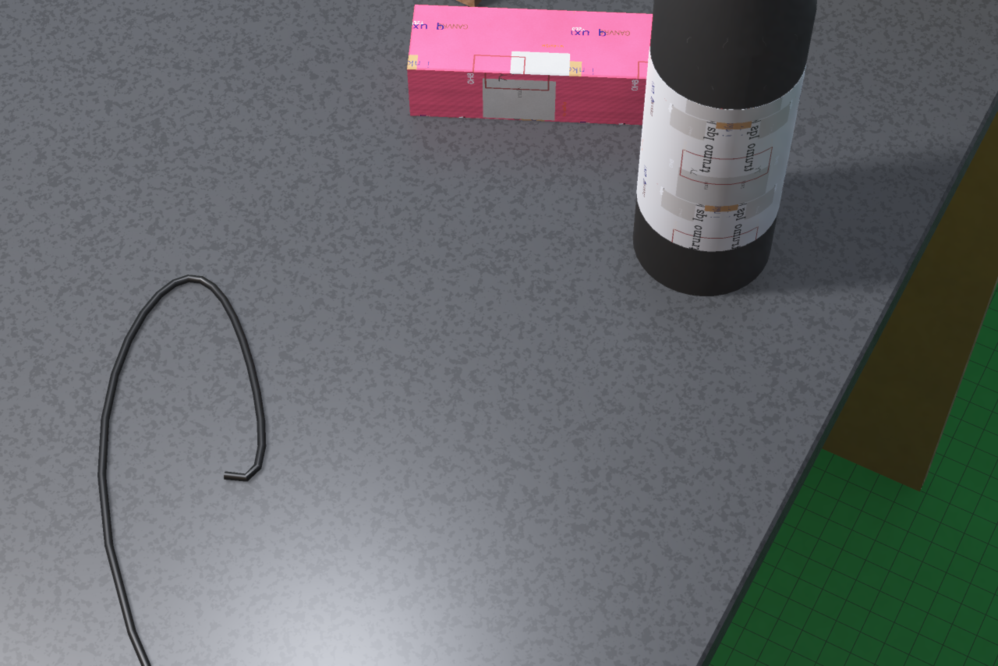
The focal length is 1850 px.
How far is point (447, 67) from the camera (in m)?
1.039
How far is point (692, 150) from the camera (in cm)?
90.4
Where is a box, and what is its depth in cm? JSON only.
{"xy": [529, 64], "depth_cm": 104.0}
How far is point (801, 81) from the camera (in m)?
0.890
